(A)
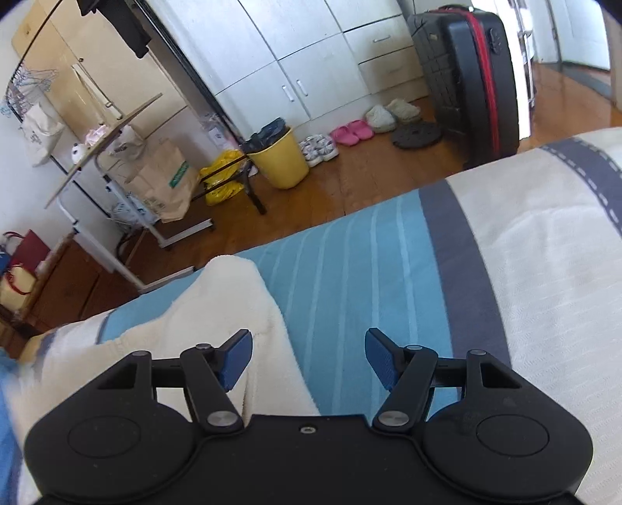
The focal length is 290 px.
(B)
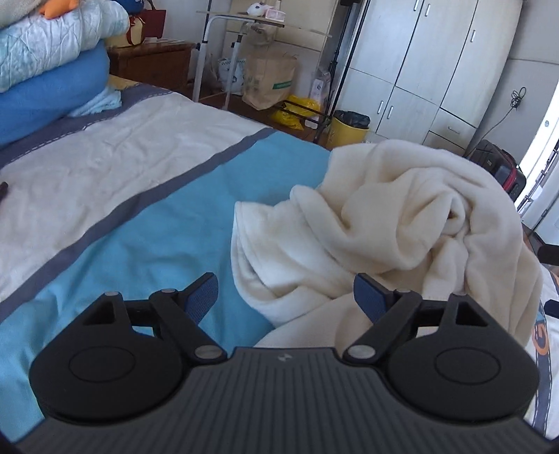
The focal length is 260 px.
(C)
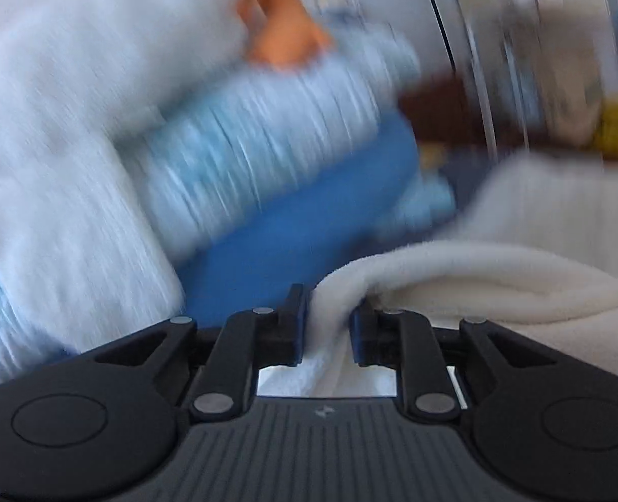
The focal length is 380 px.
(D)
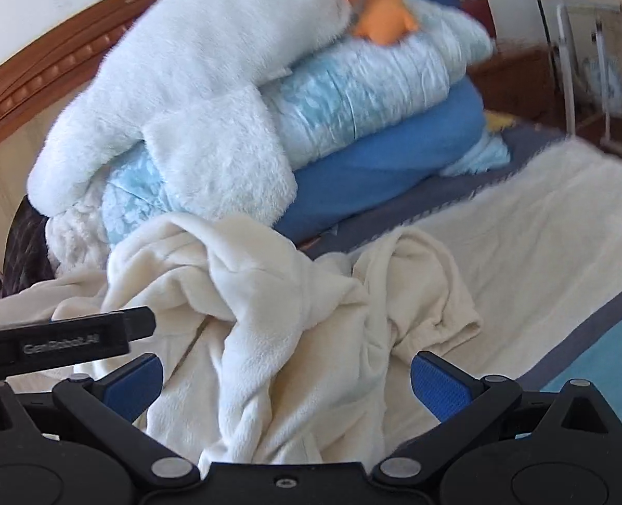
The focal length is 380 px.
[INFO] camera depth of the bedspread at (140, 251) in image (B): 0.258m
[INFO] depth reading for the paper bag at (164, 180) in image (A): 1.161m
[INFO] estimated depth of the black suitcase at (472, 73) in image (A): 0.557m
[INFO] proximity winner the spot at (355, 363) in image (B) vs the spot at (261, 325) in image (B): the spot at (355, 363) in image (B)
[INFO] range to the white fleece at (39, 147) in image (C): 0.255m
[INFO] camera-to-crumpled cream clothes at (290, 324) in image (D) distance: 0.250m
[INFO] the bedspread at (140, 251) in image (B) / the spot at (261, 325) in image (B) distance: 0.155m
